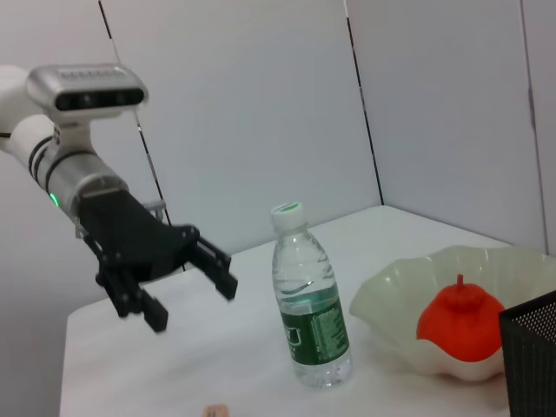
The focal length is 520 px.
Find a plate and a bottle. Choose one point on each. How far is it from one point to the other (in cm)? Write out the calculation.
Plate: at (391, 294), depth ≈ 58.9 cm
Bottle: at (308, 305), depth ≈ 48.3 cm
Offset across the image ≈ 9.8 cm
Depth offset = 58.9 − 48.3 = 10.6 cm
Total distance = √(offset across the image² + depth offset²) = √(9.8² + 10.6²) = 14.4 cm
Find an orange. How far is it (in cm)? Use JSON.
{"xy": [457, 321], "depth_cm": 46.9}
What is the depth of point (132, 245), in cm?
41.8
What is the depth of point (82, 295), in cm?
88.2
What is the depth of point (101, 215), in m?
0.434
